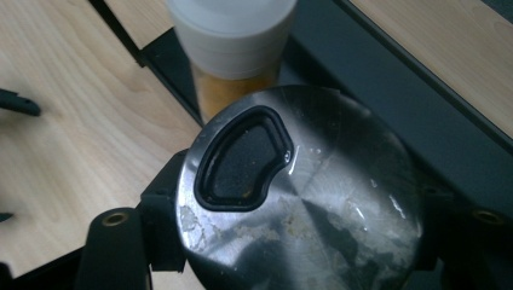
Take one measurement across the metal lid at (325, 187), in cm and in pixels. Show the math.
True size ≈ 6.2 cm
Endpoints: (178, 187), (418, 187)
Size in the image = 418 − 178 = 240 px
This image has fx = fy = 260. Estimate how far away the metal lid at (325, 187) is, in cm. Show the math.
Depth = focal length × true size / size in the image = 260 × 6.2 / 240 = 6.7 cm
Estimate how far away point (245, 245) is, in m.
0.066
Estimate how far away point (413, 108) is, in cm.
26.1
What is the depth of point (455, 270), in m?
0.067
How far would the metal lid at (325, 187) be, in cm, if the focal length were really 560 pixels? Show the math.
Depth = focal length × true size / size in the image = 560 × 6.2 / 240 = 14.5 cm
